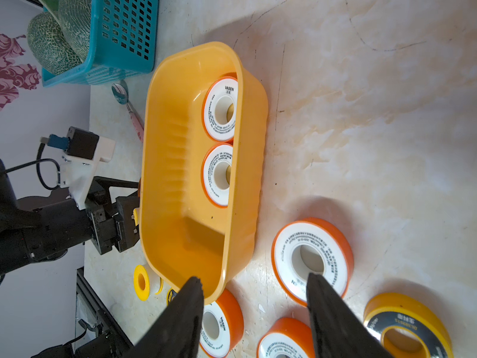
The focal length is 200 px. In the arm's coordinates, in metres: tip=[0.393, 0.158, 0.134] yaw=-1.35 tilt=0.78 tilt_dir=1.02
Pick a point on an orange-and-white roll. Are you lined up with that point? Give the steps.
Orange-and-white roll: at (300, 240)
Spot straight below the gripper: (322, 241)
Gap right in the image ≈ -0.020 m
Gap up in the image ≈ -0.003 m
Image right, in the arm's axes = (cos(yaw), sin(yaw)) = (cos(-1.35), sin(-1.35)) = (0.219, -0.976)
Image up, in the arm's axes = (-sin(yaw), cos(yaw)) = (0.976, 0.219)
Move = gap right × image right + gap up × image up = -0.020 × (0.219, -0.976) + (-0.003) × (0.976, 0.219) = (-0.007, 0.019) m
New position = tip + move = (0.393, 0.158) + (-0.007, 0.019) = (0.386, 0.177) m
Distance to move = √((-0.007)² + 0.019²) = 0.02025 m
Lined up (within 0.02 m)? 0.02025 ≥ 0.02, so no
